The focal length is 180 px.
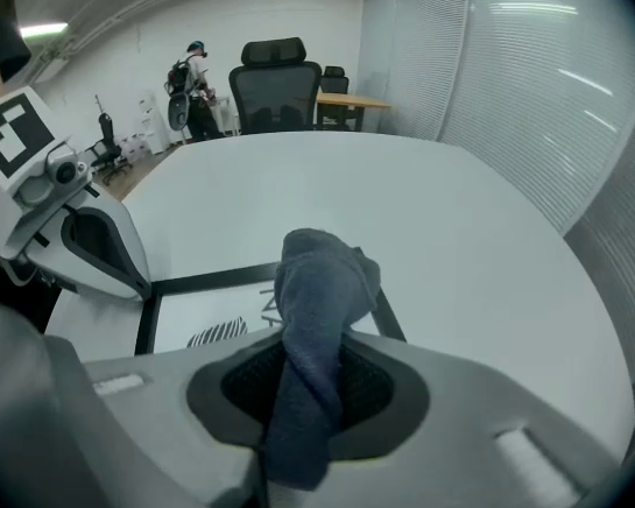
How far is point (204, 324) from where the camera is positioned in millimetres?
118

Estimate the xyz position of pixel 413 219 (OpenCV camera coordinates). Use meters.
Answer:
(0.126, -0.044, 0.216)

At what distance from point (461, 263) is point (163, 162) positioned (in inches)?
25.26

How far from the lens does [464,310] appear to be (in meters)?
0.140

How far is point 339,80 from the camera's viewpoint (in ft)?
6.691

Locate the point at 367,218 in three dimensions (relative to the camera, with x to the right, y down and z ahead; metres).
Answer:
(0.062, -0.043, 0.212)

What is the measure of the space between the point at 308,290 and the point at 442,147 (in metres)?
0.667

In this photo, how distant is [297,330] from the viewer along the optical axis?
0.082 m

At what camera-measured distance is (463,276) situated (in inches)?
6.42

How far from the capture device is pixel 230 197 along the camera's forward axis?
23.0cm

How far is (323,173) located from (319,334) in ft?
0.871

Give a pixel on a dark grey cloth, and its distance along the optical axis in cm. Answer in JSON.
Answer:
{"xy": [322, 287], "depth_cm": 9.2}

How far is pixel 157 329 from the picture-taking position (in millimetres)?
109

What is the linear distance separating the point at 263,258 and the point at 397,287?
12.9 centimetres

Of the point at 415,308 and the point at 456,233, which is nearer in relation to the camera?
the point at 415,308

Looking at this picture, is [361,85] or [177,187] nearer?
[177,187]

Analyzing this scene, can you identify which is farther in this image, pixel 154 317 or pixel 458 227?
pixel 458 227

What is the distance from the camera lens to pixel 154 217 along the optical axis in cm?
20.1
